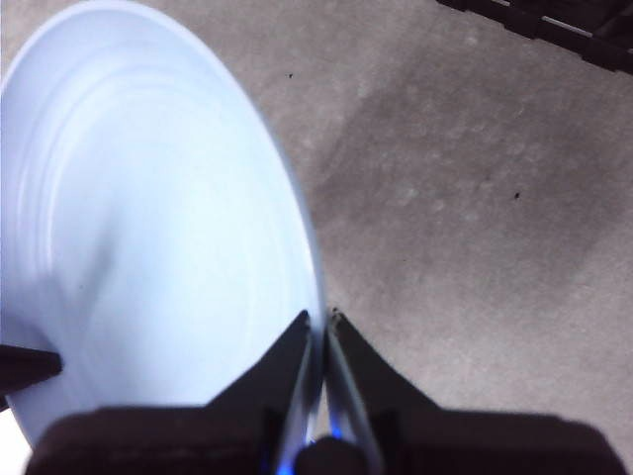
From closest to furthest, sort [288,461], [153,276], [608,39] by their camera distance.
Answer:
[288,461] < [153,276] < [608,39]

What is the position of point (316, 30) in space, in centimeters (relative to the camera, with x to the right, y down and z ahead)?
(-0.7, -17.8, 38.8)

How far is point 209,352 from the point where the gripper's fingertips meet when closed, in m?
0.081

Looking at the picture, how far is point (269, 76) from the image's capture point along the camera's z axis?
404mm

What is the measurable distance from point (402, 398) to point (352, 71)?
335mm

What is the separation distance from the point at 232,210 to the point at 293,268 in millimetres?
37

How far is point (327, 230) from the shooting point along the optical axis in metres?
0.379

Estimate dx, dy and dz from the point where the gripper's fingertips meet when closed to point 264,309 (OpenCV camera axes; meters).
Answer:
(-0.023, 0.003, 0.040)

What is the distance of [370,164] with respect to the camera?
1.200ft

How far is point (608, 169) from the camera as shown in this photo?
11.86 inches

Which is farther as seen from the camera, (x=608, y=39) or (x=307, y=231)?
(x=608, y=39)

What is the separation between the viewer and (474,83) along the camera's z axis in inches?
13.26

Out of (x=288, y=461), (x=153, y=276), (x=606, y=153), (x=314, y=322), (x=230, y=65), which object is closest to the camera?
(x=288, y=461)

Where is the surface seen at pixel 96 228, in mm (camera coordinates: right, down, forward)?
(-112, -4, 220)

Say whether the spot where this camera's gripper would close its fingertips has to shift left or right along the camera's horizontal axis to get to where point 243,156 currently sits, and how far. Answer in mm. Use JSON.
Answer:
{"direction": "left", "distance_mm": 30}

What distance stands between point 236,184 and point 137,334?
0.097m

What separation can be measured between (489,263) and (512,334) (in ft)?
0.174

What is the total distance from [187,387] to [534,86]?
0.300m

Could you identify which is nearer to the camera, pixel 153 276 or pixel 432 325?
pixel 153 276

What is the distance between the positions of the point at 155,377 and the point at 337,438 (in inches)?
6.22

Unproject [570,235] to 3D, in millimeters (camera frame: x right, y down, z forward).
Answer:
(169, -1, 309)

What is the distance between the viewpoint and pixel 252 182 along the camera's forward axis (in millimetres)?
166

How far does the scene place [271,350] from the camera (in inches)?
4.05

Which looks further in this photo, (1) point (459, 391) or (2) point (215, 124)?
(1) point (459, 391)

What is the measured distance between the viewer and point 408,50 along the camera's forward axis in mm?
357

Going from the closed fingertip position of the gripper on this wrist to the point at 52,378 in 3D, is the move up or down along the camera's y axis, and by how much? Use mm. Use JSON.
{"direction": "down", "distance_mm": 48}

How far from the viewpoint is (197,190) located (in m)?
0.185
